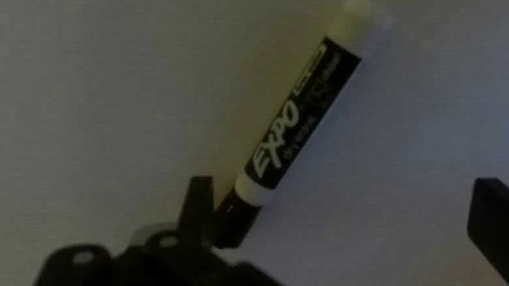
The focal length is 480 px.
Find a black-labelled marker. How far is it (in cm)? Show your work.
Pixel: (359, 29)
Opposite edges: (277, 114), (310, 135)
Span in the image = √((310 - 277)² + (135 - 114)²) = 39 px
Physical span ≈ 1.6 cm
Distance = focal length × physical span / span in the image = 480 × 1.6 / 39 = 19.7 cm
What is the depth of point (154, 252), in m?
0.11
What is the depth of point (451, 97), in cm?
19.8
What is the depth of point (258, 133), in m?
0.21
